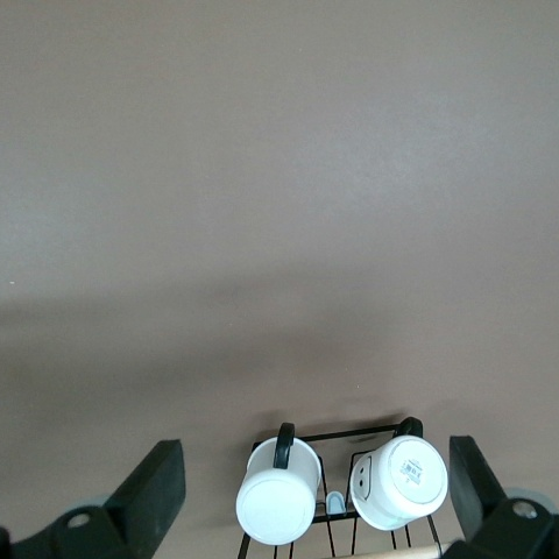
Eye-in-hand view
Relative to my gripper, is the cup seen at column 276, row 501 on the left or the right?
=> Left.
How far forward of the tool tip is the cup seen at column 276, row 501, along the tool axis?
=> 29.4 centimetres.
Wrist camera view: which way, up or down, to aim the gripper at the cup seen at column 276, row 501?
=> Down.
